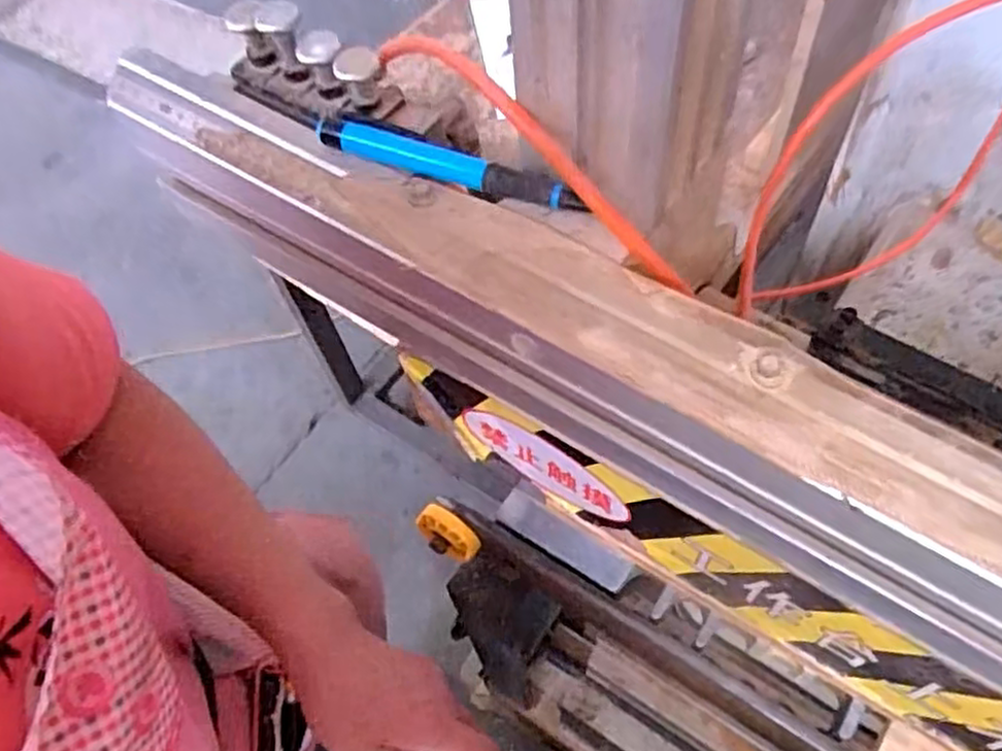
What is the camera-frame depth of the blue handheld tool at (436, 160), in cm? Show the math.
Edges: (317, 126), (586, 208)
Physical size across the view ≈ 11.4 cm
Size in pixels = √((586 - 317)² + (208 - 126)²) = 281 px
Focal length ≈ 750 px
Depth = focal length · physical size / size in pixels = 750 · 11.4 / 281 = 30.4 cm
